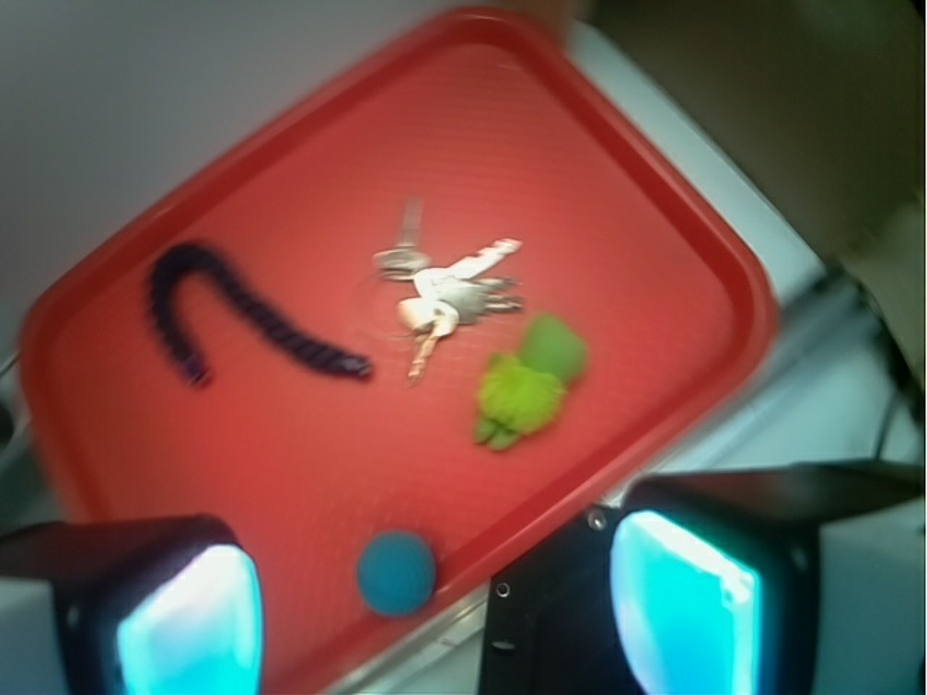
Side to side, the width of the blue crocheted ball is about 4.0 centimeters.
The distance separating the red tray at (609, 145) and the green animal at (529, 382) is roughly 15.7 centimeters.
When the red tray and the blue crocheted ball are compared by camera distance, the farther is the red tray.
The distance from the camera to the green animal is 25.3 centimeters.
